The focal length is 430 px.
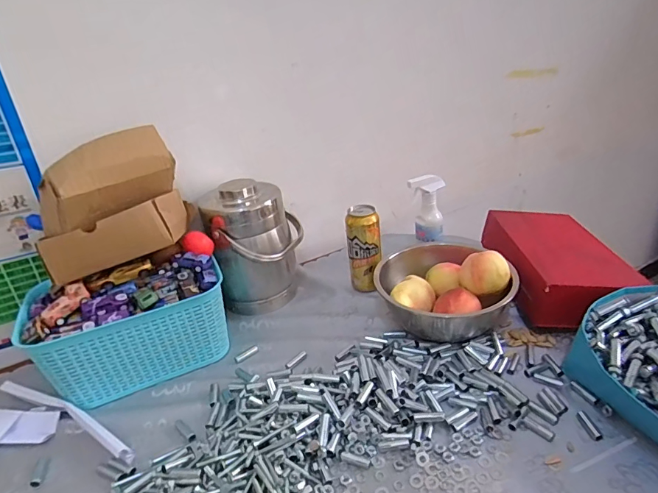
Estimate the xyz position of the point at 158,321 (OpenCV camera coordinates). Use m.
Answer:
(-0.246, 0.109, 0.646)

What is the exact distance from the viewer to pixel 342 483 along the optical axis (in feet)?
1.64

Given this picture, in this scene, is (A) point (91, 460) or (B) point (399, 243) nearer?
(A) point (91, 460)

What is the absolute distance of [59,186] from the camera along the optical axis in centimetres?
59.1

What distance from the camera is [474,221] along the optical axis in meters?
1.24

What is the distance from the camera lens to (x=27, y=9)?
2.190 feet

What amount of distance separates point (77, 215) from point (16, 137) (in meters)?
0.19

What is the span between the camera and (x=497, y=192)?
49.18 inches

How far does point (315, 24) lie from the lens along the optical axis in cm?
82.2

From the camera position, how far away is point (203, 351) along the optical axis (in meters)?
0.70

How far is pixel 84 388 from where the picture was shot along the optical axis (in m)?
0.65

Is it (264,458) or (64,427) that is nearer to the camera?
(264,458)

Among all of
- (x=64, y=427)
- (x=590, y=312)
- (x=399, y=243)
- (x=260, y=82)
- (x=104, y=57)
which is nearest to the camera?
(x=590, y=312)

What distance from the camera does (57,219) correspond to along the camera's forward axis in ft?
2.02

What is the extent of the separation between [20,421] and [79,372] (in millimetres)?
122

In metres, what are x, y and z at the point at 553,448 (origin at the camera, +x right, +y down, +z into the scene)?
(0.275, 0.248, 0.502)

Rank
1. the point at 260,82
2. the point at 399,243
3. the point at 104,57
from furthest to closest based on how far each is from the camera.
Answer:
the point at 399,243, the point at 260,82, the point at 104,57

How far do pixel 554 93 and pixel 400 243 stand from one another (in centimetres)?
69.8

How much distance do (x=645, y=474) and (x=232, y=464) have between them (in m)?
0.48

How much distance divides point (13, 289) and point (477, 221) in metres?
1.09

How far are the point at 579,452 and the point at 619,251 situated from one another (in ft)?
7.98

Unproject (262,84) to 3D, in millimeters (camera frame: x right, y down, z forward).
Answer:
(-126, -315, 843)

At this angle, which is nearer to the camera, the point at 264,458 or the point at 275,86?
the point at 264,458
